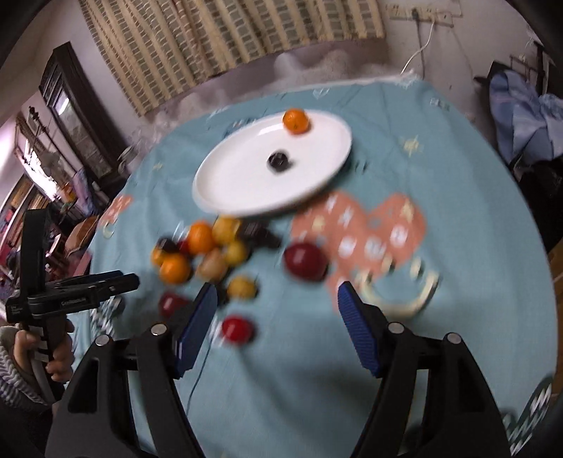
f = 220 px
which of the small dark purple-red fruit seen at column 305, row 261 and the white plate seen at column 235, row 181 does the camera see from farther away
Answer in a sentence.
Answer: Of the small dark purple-red fruit seen at column 305, row 261 and the white plate seen at column 235, row 181, the more remote from the camera is the white plate.
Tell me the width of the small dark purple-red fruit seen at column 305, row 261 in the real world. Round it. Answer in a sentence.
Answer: The span of the small dark purple-red fruit seen at column 305, row 261 from edge to edge is 4 cm.
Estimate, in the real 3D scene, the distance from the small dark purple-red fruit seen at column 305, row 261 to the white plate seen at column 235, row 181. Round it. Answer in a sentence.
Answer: Taking depth into account, the small dark purple-red fruit seen at column 305, row 261 and the white plate seen at column 235, row 181 are 21 cm apart.
